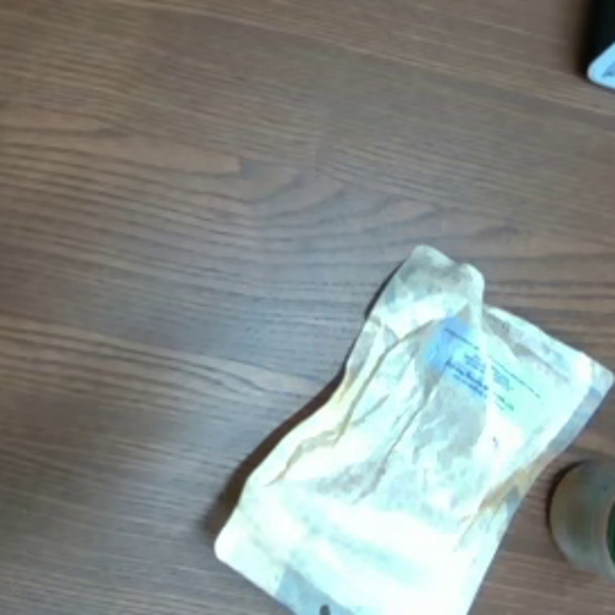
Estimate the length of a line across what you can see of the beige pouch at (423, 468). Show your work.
Real size ≈ 12.3 cm
Edges: (328, 401), (506, 528)
Size in the image = √((506 − 328)² + (528 − 401)²) = 219 px
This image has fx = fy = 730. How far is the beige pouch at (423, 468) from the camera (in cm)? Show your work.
Depth = focal length × real size ÷ size in the image = 730 × 12.3 ÷ 219 = 41.0 cm
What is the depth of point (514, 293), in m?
0.470
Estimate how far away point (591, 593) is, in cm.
45.1
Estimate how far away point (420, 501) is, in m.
0.413
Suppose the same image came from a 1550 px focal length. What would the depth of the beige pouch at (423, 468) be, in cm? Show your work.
Depth = focal length × real size ÷ size in the image = 1550 × 12.3 ÷ 219 = 87.1 cm
